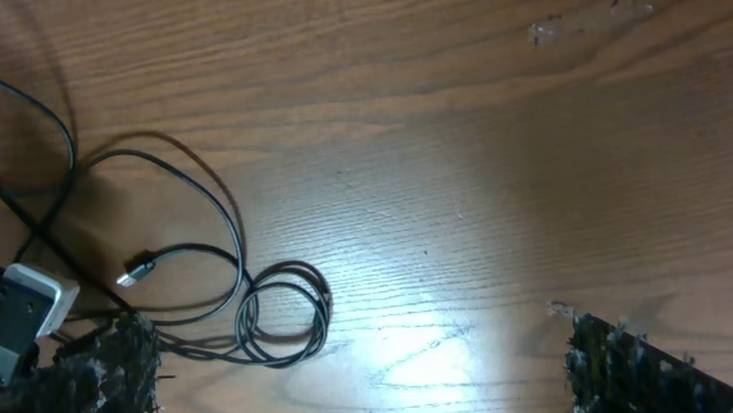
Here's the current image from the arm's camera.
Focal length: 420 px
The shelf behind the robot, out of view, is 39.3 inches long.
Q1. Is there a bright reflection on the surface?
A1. Yes, there is.

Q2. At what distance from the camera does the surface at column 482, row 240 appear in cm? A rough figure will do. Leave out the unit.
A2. 34

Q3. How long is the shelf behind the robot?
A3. 39.3 inches

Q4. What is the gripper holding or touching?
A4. Nothing that can be seen

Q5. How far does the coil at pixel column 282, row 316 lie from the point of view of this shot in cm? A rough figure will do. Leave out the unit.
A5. 37

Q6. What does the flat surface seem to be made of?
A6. It seems to be made of brown wood with a visible grain.

